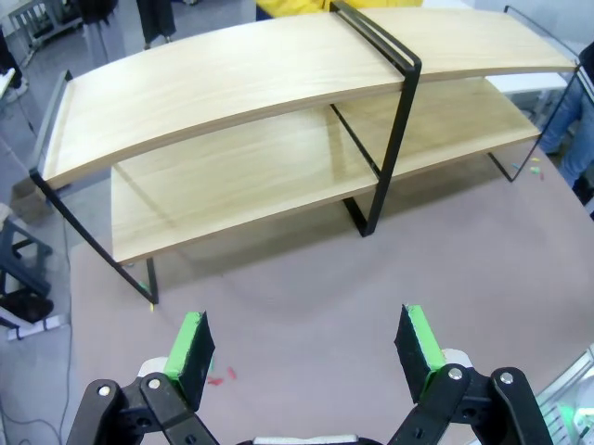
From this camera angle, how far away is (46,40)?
10.827 ft

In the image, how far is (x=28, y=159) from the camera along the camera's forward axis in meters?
1.960

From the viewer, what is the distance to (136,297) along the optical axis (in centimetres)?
56.4

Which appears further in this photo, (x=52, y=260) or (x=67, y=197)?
(x=67, y=197)

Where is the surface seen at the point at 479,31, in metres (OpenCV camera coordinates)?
(0.290, -0.311, 0.416)

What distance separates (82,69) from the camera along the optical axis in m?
2.621

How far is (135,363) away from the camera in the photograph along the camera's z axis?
0.500 m

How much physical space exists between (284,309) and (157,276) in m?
0.245

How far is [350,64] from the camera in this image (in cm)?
34.3

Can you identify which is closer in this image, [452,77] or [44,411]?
[452,77]

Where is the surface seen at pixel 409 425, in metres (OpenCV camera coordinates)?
(0.028, 0.049, 0.071)

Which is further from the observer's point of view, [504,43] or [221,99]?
[504,43]

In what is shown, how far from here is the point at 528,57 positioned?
388 mm

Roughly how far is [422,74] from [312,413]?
1.613 feet

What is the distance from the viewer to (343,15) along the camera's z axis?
0.413m

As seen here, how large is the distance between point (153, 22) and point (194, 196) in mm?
3119

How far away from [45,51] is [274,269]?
4737 millimetres
